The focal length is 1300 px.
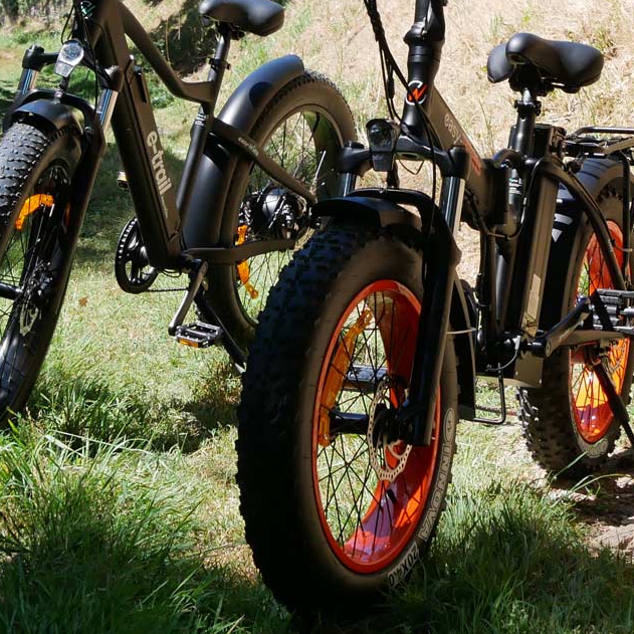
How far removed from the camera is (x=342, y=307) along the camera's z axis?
2.93 metres

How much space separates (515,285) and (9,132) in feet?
5.48

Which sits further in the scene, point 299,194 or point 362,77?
point 362,77

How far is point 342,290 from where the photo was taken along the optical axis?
2.93 metres

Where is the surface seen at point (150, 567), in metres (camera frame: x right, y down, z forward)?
(-0.41, 0.61, 3.26)

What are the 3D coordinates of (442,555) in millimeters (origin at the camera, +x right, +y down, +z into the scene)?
(338, 635, 3509)

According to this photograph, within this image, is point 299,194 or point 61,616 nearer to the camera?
point 61,616

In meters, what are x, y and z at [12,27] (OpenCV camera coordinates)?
(-8.05, -7.66, 34.24)

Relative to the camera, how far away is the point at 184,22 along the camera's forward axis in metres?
24.5

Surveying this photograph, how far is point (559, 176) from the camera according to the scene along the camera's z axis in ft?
13.2

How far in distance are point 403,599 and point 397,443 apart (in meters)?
0.38

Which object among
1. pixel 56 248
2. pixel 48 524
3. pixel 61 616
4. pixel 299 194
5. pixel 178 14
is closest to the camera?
pixel 61 616

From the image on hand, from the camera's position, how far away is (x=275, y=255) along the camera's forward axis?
6.78m

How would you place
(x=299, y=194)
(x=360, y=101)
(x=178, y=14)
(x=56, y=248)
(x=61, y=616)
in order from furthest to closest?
(x=178, y=14) → (x=360, y=101) → (x=299, y=194) → (x=56, y=248) → (x=61, y=616)

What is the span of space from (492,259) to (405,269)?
2.54ft

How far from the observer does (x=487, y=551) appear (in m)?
3.52

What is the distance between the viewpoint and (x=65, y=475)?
3698 millimetres

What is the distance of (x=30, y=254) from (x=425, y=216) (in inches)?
60.5

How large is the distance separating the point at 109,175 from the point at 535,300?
7750 mm

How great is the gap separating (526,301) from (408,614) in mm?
1076

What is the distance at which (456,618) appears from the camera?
3.23 m

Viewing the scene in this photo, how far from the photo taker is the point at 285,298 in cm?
288
